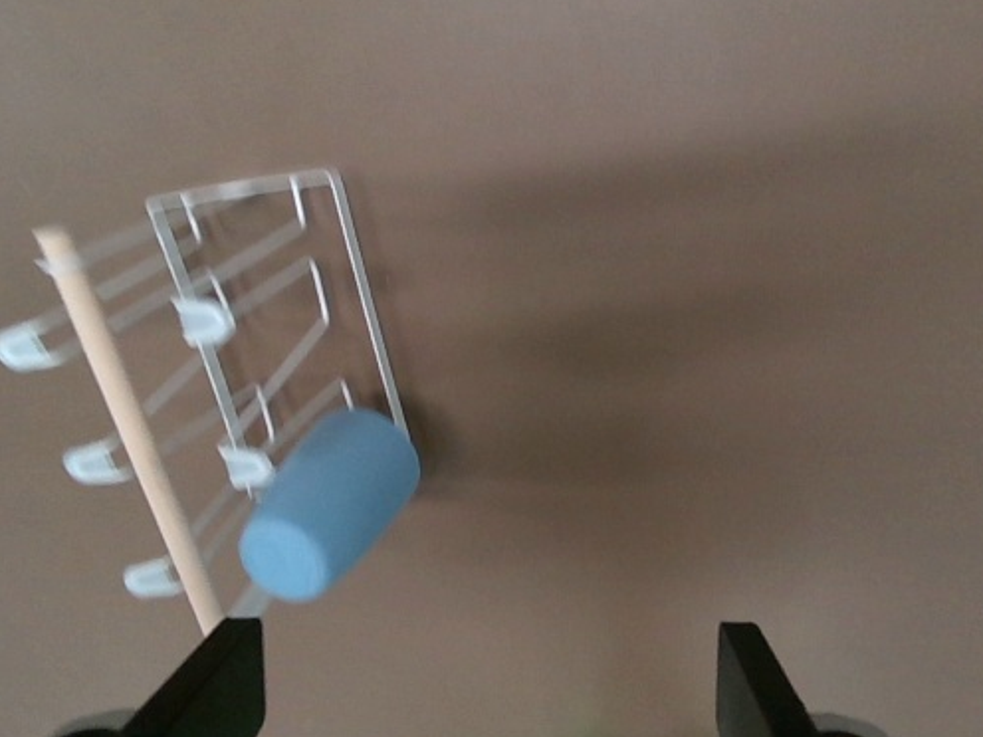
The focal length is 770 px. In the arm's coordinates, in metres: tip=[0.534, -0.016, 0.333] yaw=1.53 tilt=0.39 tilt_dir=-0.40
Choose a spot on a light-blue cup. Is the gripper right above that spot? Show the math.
Light-blue cup: at (329, 506)
Going straight down, the gripper lands at: (603, 204)
Gap right in the picture ≈ -0.140 m
Gap up in the picture ≈ -0.137 m
Picture right, in the arm's axes = (cos(yaw), sin(yaw)) = (cos(1.53), sin(1.53)) = (0.041, 0.999)
Picture up, in the arm's axes = (-sin(yaw), cos(yaw)) = (-0.999, 0.041)
Move = gap right × picture right + gap up × picture up = -0.140 × (0.041, 0.999) + (-0.137) × (-0.999, 0.041) = (0.131, -0.145) m
Target = tip + move = (0.534, -0.016) + (0.131, -0.145) = (0.665, -0.161) m
Length of the move = √(0.131² + (-0.145)²) = 0.195 m
Lined up (within 0.02 m)? 0.195 ≥ 0.02, so no
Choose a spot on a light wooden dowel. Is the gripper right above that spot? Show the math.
Light wooden dowel: at (121, 424)
Going straight down, the gripper lands at: (603, 204)
Gap right in the picture ≈ -0.218 m
Gap up in the picture ≈ -0.064 m
Picture right, in the arm's axes = (cos(yaw), sin(yaw)) = (cos(1.53), sin(1.53)) = (0.041, 0.999)
Picture up, in the arm's axes = (-sin(yaw), cos(yaw)) = (-0.999, 0.041)
Move = gap right × picture right + gap up × picture up = -0.218 × (0.041, 0.999) + (-0.064) × (-0.999, 0.041) = (0.055, -0.220) m
Target = tip + move = (0.534, -0.016) + (0.055, -0.220) = (0.589, -0.236) m
Length of the move = √(0.055² + (-0.220)²) = 0.227 m
Lined up (within 0.02 m)? 0.227 ≥ 0.02, so no
